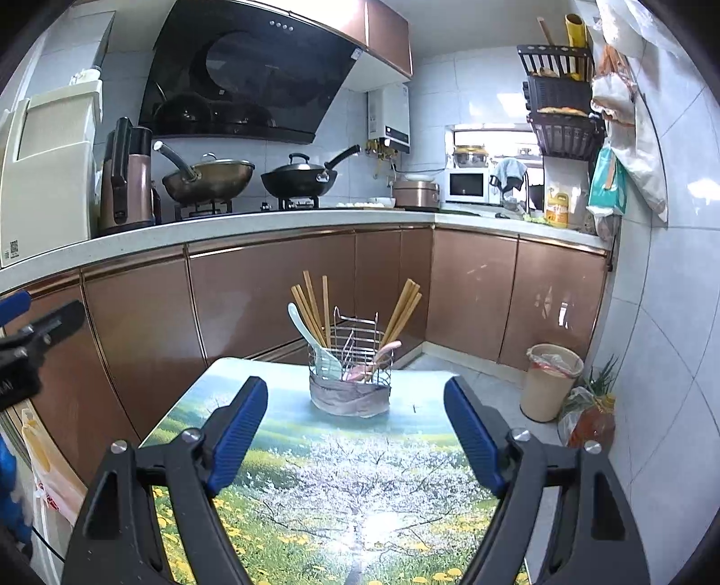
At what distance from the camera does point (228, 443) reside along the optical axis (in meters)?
0.078

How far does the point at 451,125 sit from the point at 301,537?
2190mm

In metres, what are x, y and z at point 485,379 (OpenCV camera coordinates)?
(0.677, 0.399, 1.298)

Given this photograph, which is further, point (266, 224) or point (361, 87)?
point (361, 87)

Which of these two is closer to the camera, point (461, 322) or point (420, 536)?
point (420, 536)

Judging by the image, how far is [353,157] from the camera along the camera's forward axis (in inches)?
62.47

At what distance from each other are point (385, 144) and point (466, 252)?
918mm

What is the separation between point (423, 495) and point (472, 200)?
177.1 cm

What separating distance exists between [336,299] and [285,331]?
22.4 cm

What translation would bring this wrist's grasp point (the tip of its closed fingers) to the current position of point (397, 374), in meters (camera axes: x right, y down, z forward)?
(0.092, 0.124, 0.478)

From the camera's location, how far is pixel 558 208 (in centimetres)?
123.0

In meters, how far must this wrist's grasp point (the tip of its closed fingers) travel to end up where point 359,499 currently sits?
0.287

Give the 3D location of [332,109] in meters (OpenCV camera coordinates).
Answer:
(-0.144, -1.160, 1.353)

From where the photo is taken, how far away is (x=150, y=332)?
1.621ft

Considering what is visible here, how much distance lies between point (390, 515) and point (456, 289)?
4.023ft

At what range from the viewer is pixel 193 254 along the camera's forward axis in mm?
545

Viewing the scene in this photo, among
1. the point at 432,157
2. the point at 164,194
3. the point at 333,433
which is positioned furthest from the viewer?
the point at 432,157

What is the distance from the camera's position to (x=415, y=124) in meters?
1.741

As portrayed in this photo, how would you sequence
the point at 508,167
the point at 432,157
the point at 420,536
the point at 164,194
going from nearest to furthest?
the point at 420,536
the point at 164,194
the point at 508,167
the point at 432,157

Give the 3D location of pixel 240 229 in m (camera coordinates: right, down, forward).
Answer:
(-0.282, -0.178, 0.612)

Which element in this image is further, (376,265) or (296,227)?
(376,265)

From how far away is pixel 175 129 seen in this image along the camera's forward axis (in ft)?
2.504

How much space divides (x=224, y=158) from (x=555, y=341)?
5.684 ft

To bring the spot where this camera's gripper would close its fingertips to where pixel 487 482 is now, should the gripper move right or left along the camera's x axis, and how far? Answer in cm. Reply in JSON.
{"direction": "right", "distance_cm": 4.1}

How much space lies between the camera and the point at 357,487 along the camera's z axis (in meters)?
0.324

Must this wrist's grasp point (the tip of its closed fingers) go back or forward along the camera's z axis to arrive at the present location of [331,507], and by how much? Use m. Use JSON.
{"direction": "forward", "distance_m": 0.162}

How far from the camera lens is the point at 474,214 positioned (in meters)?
1.594
